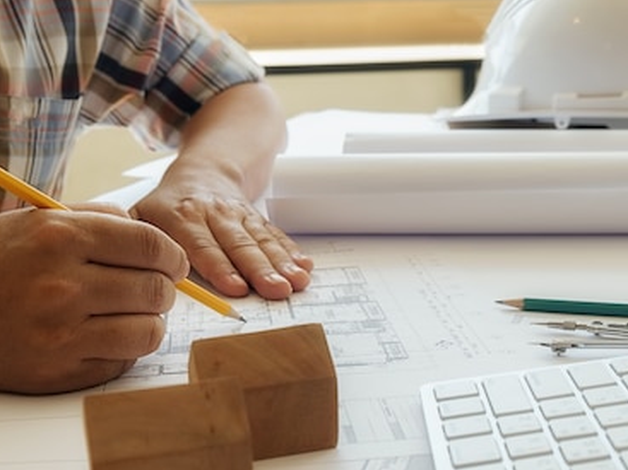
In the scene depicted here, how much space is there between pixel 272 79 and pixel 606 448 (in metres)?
1.50

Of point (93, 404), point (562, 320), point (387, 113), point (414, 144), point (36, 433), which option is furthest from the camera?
point (387, 113)

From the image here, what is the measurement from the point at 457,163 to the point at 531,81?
32cm

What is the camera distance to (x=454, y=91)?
1893mm

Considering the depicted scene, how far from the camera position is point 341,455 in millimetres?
450

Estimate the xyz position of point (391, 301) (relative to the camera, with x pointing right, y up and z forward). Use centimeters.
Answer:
(6, -5, 67)

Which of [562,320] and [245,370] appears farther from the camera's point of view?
[562,320]

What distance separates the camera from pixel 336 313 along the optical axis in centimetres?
65

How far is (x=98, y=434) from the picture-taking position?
0.38m

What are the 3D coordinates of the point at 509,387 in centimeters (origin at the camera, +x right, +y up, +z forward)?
(10, -8, 47)

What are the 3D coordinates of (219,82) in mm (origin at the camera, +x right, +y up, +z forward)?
(-109, 177, 1093)

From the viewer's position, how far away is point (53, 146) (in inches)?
37.2

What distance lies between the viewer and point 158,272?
1.81 feet

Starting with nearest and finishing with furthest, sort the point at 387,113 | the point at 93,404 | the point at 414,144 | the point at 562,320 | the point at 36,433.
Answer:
1. the point at 93,404
2. the point at 36,433
3. the point at 562,320
4. the point at 414,144
5. the point at 387,113

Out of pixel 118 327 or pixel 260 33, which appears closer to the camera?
pixel 118 327

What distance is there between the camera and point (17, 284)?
1.72 ft

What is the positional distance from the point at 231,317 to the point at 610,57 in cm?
63

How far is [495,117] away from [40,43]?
21.0 inches

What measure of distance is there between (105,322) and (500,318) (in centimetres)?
26

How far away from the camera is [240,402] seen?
0.40 metres

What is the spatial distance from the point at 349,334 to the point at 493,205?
0.86 feet

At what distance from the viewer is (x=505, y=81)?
3.73 ft

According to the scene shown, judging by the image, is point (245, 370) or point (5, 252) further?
point (5, 252)
